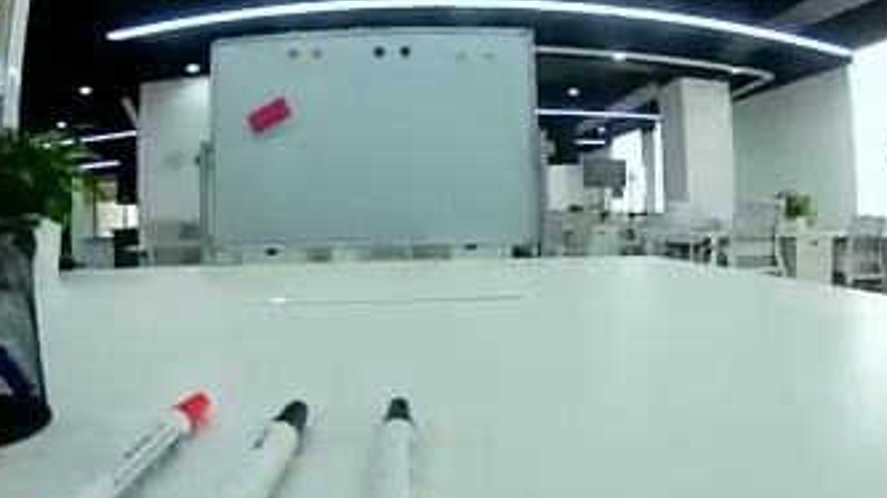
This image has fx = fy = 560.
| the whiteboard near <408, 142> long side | 34.9 inches |
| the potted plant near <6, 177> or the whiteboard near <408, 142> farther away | The whiteboard |
